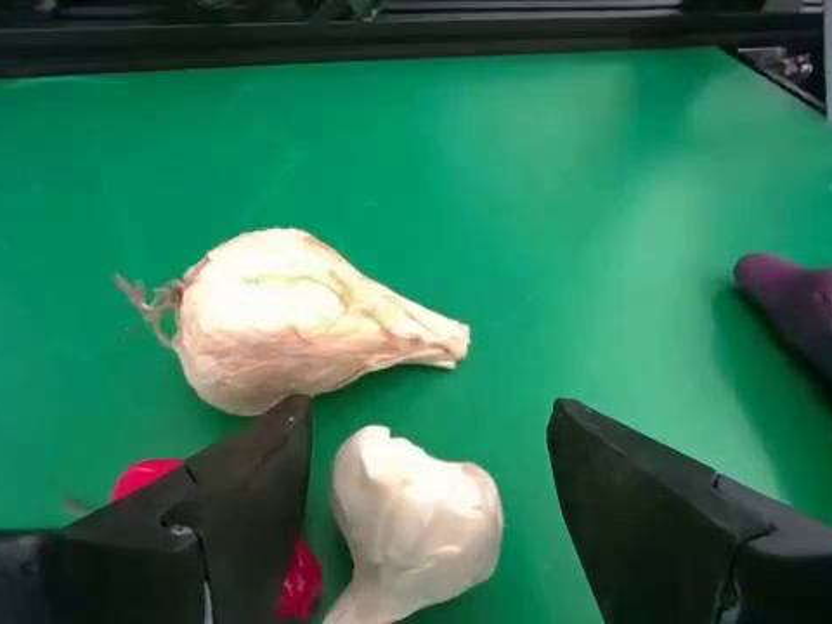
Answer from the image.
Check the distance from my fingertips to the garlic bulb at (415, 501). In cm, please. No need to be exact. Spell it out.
Two centimetres

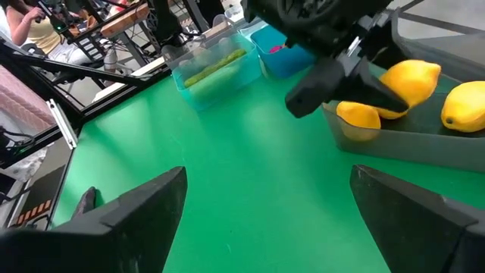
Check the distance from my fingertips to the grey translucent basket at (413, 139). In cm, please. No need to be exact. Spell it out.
Twenty-three centimetres

